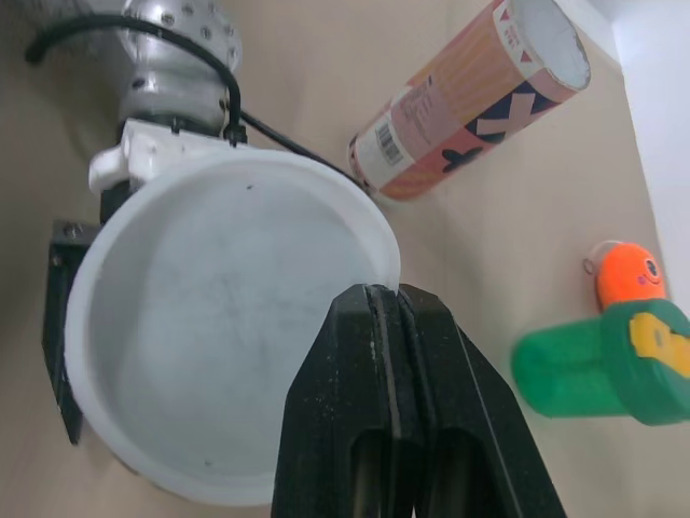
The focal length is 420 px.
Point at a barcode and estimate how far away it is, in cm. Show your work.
Pixel: (386, 142)
Edge pixels: (380, 126), (396, 163)
Span in pixels = sqrt((396 - 380)^2 + (163 - 126)^2) = 40 px
Physical span ≈ 2.7 cm
Distance = focal length * physical span / span in pixels = 420 * 2.7 / 40 = 28.4 cm
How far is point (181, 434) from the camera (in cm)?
8.8
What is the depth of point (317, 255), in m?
0.11
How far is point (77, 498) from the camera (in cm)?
16.5
